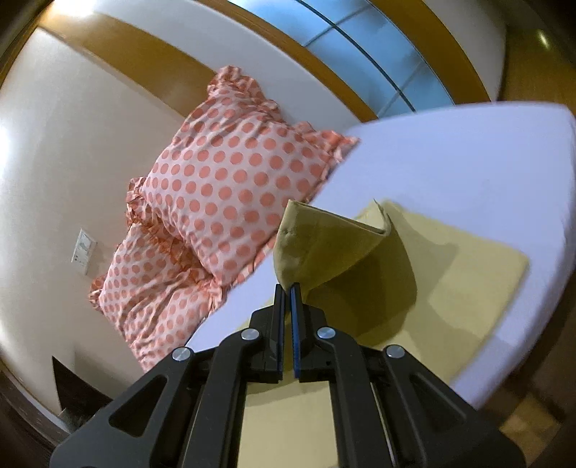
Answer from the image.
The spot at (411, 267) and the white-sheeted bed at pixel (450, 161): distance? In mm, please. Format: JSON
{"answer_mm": 110}

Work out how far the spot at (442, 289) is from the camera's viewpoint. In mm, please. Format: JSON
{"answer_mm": 105}

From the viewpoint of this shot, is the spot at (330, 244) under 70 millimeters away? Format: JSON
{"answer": false}

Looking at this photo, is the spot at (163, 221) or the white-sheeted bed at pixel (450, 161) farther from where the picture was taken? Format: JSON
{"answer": "spot at (163, 221)"}

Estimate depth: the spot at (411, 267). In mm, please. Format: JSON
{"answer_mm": 136}

